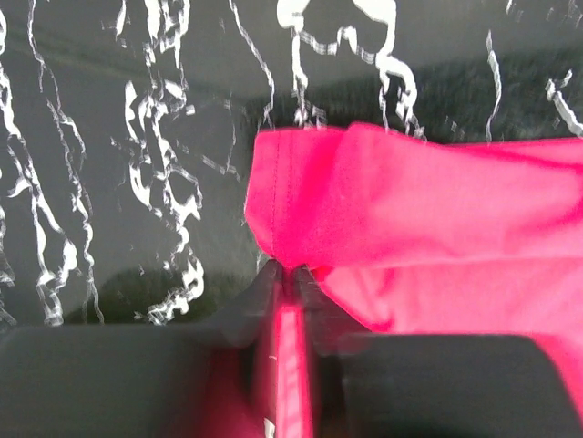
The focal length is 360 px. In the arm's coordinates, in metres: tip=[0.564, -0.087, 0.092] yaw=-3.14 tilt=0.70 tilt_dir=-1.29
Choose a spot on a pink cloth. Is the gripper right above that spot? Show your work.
Pink cloth: pixel (428, 237)
Going straight down, the gripper lands at: (317, 229)
Gap right in the image: about 0.062 m
Gap up in the image: about 0.006 m, ignoring height (the point only appears below the landing spot because of the viewpoint)
Image right, in the arm's axes = (cos(yaw), sin(yaw)) = (cos(-3.14), sin(-3.14)) = (-1.000, -0.002)
Image up, in the arm's axes = (-sin(yaw), cos(yaw)) = (0.002, -1.000)
Move = gap right * image right + gap up * image up = 0.062 * (-1.000, -0.002) + 0.006 * (0.002, -1.000) = (-0.062, -0.006) m
Target = tip + move = (0.564, -0.087) + (-0.062, -0.006) = (0.502, -0.093) m
Length of the move = sqrt((-0.062)^2 + (-0.006)^2) = 0.062 m
Lined up (within 0.02 m)? 0.062 >= 0.02, so no
